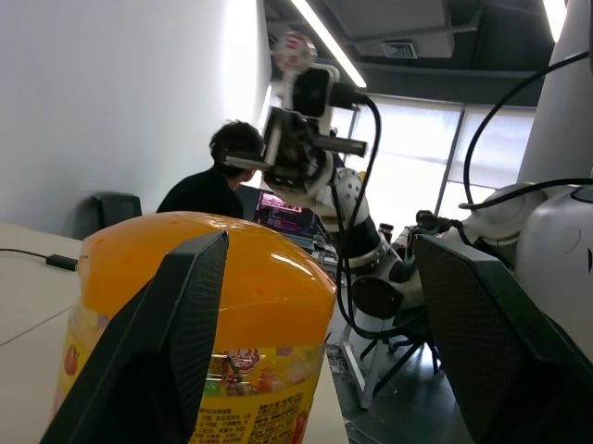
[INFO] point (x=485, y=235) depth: 34.8 cm
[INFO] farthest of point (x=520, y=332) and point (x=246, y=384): Point (x=246, y=384)
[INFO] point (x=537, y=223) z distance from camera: 27.5 cm
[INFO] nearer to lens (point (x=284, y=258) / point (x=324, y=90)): Point (x=284, y=258)
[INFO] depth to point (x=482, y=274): 7.2 cm
